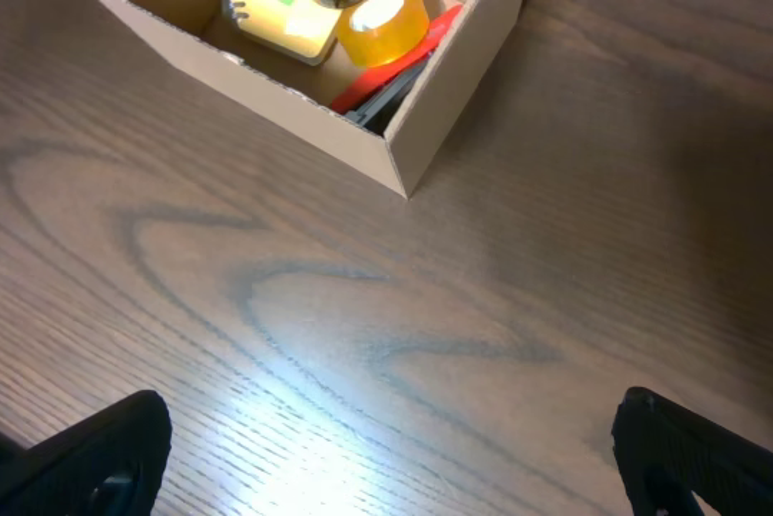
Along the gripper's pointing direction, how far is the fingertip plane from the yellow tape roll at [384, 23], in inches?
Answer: 8.5 inches.
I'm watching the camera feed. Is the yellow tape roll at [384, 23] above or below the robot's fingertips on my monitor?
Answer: Above.
